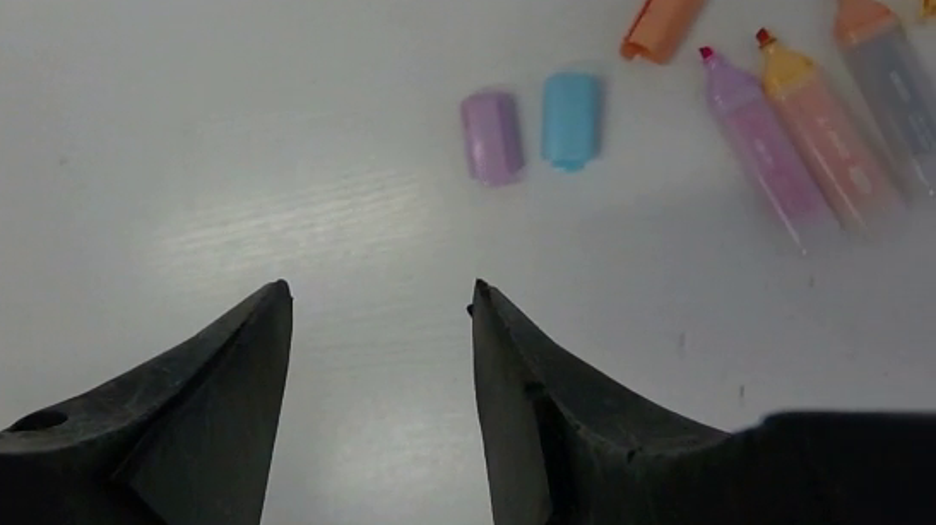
1. Euclidean distance to the gripper's fingertips: which is larger, that of the purple cap seen at 488,113 or that of the orange cap seen at 675,2? Name the object.
A: the orange cap
B: the purple cap
A
2. Is moving the gripper left a move away from the blue cap seen at 572,93?
A: Yes
B: No
A
3. camera frame: the location of the pink pen seen at 767,153 relative to the orange cap seen at 675,2, as left/right, up/down, forward/back distances?
A: left by 41 mm; down by 66 mm; forward by 0 mm
B: left by 41 mm; up by 66 mm; forward by 0 mm
C: right by 41 mm; up by 66 mm; forward by 0 mm
D: right by 41 mm; down by 66 mm; forward by 0 mm
D
4. From the blue cap seen at 572,93, is the orange cap seen at 675,2 down or up in the frame?
A: down
B: up
B
